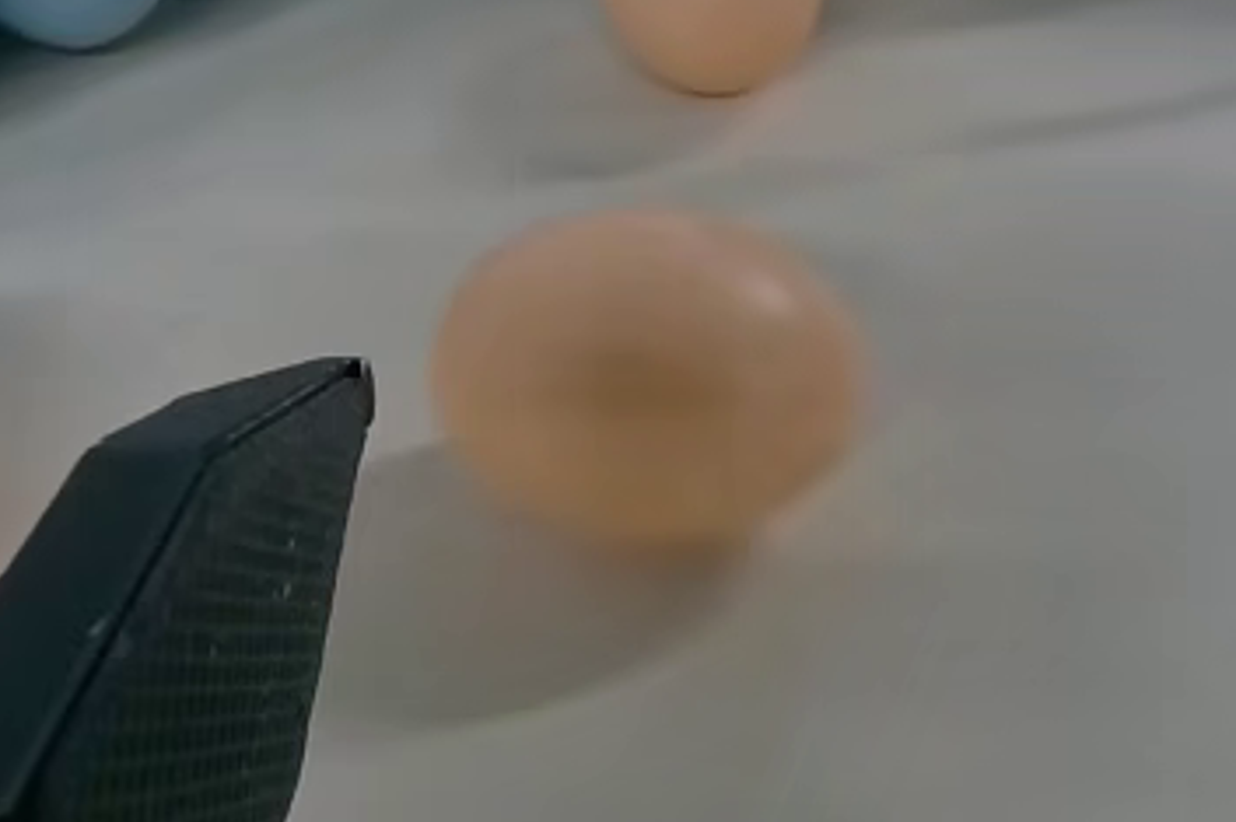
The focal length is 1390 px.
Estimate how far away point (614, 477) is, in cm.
15.8
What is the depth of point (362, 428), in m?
0.104
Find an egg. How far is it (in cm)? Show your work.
Pixel: (649, 372)
Endpoints: (432, 358), (860, 401)
Size in pixels = √((860 - 432)² + (401 - 358)²) = 430 px
Physical size ≈ 5.2 cm
Depth = focal length · physical size / size in pixels = 1390 · 5.2 / 430 = 16.8 cm
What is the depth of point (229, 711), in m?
0.074
